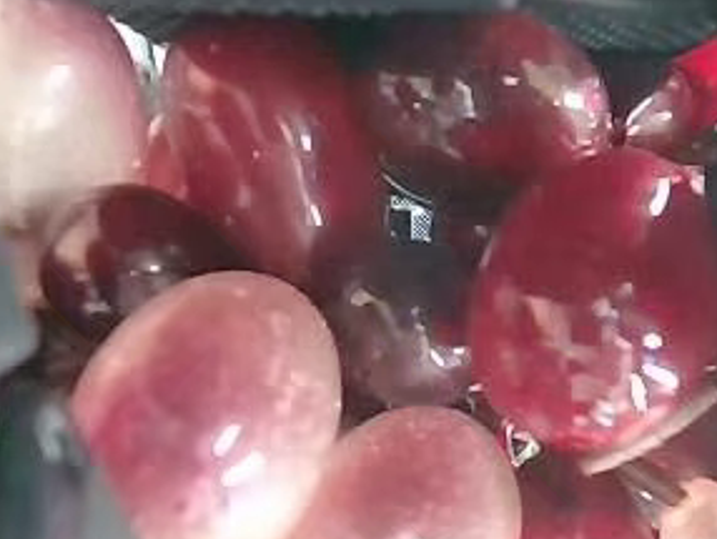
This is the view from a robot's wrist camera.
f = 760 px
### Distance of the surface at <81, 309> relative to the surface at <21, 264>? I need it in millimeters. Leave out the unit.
11

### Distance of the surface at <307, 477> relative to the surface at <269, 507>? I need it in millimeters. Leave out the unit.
5

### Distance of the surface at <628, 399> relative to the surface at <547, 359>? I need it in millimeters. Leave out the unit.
10

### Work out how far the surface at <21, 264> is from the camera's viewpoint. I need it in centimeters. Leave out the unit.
9.0

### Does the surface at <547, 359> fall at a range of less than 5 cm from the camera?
No.

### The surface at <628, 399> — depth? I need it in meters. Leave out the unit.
0.079

